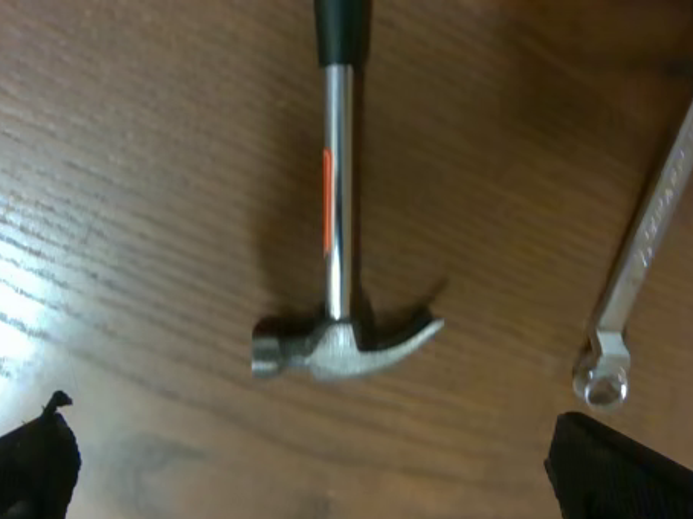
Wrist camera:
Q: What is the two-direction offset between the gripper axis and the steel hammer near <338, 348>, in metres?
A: 0.010 m to the right, 0.021 m down
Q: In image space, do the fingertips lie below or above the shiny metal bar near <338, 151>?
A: below
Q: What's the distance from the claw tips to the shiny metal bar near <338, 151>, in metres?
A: 0.096 m
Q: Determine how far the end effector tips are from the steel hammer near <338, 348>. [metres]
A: 0.073 m
